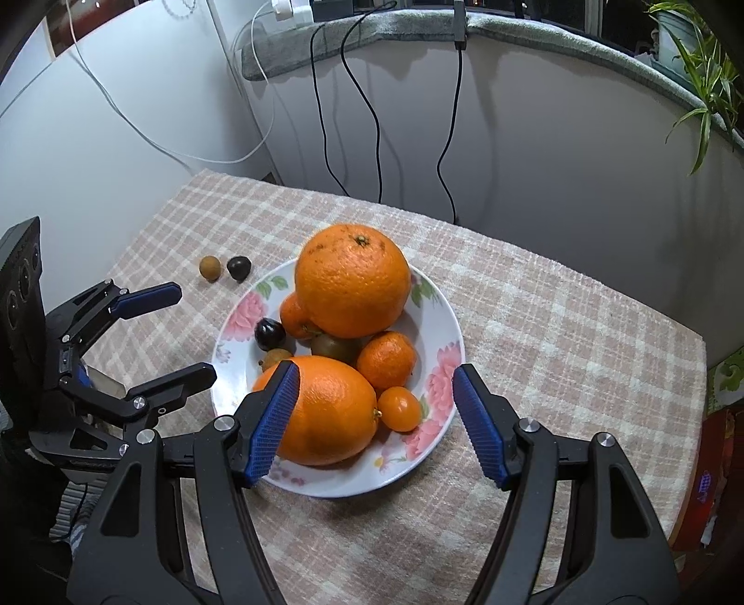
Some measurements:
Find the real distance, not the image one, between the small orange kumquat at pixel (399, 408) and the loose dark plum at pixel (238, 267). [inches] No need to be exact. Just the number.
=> 8
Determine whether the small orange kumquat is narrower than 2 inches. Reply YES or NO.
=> YES
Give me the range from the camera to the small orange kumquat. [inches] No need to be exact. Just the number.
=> 6
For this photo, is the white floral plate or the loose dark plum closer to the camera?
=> white floral plate
